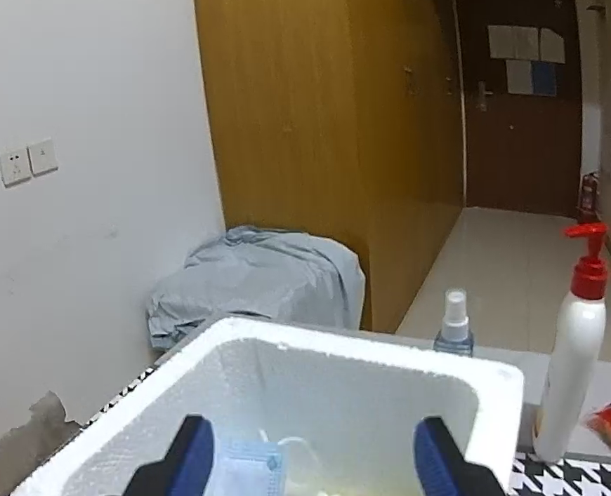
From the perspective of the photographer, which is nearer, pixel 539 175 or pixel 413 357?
pixel 413 357

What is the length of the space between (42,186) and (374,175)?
1.078m

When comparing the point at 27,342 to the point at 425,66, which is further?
the point at 425,66

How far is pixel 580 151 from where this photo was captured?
10.032 ft

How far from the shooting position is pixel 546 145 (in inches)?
125.81

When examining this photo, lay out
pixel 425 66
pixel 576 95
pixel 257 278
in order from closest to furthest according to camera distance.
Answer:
pixel 257 278 < pixel 425 66 < pixel 576 95

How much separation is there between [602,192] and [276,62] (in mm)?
2841

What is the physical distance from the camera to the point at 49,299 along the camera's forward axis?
3.367 feet

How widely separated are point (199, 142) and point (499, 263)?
193.9cm

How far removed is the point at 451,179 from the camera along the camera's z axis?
119.97 inches

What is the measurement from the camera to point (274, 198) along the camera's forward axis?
1575 mm

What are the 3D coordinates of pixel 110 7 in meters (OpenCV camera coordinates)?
(-0.598, -0.777, 1.097)

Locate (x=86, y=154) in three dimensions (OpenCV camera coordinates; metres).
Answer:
(-0.626, -0.288, 1.110)

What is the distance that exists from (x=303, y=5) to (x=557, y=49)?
2.764 metres

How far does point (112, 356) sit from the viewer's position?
4.020 ft

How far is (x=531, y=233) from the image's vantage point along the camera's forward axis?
116.96 inches

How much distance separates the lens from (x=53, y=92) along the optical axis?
0.986 metres

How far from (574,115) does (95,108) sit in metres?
3.470

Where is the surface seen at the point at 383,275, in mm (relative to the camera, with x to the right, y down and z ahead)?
(301, 104, 1656)

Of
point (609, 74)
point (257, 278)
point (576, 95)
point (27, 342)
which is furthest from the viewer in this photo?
point (576, 95)

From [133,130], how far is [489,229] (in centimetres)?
270.9

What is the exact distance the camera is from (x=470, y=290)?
2.229m

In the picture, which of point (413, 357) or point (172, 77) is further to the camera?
point (172, 77)
